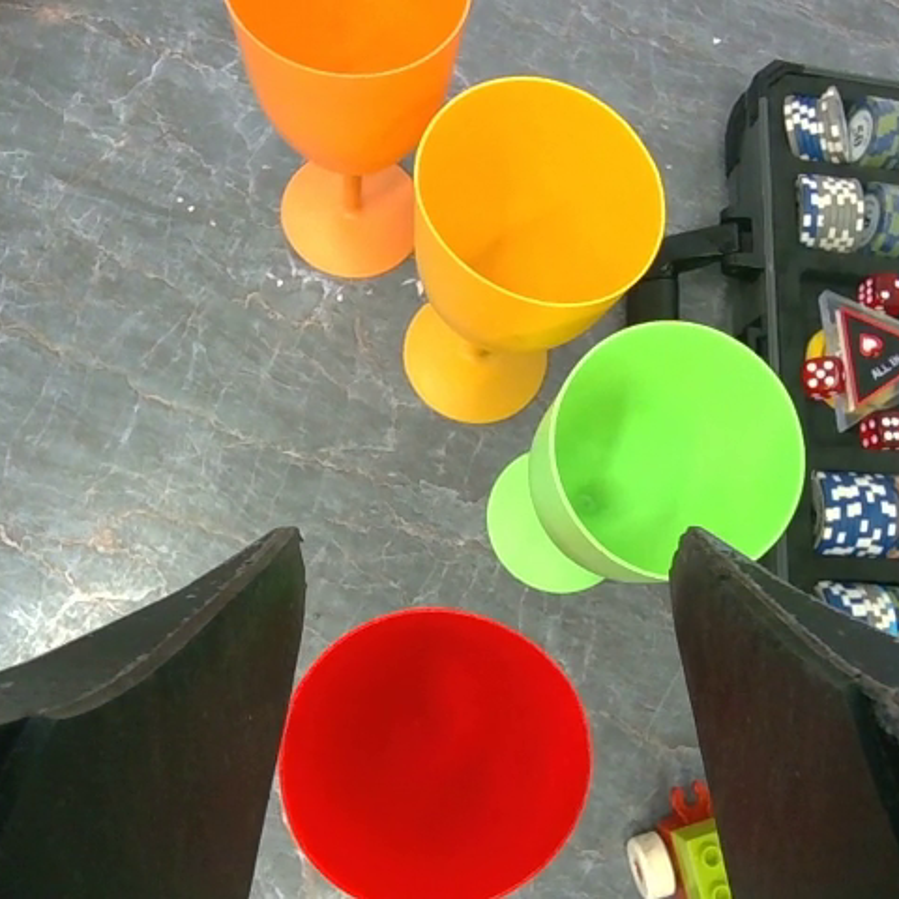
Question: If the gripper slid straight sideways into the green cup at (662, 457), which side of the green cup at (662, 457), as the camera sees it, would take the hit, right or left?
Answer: left

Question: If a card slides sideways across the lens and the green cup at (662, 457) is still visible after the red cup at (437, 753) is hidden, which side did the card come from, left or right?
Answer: left

